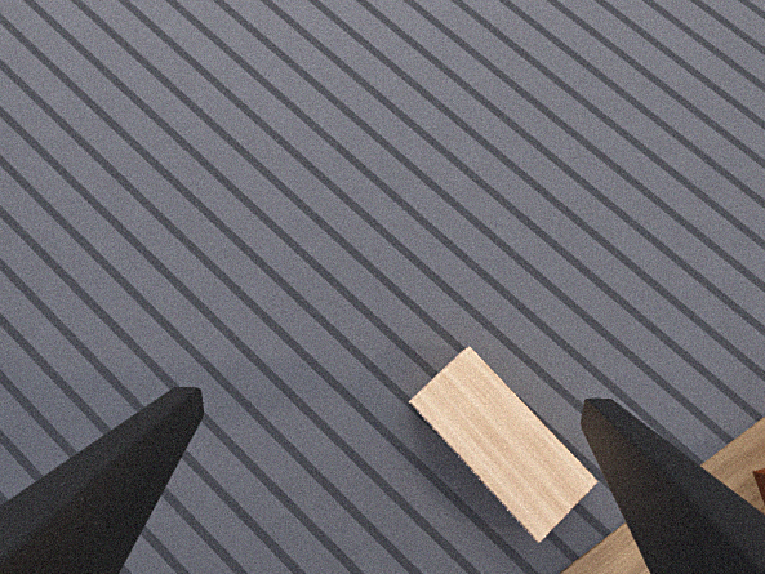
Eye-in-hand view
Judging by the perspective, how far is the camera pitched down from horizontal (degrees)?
about 78°
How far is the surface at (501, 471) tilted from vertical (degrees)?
about 90°
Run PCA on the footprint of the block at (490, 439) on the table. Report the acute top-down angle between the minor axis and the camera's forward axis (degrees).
about 47°
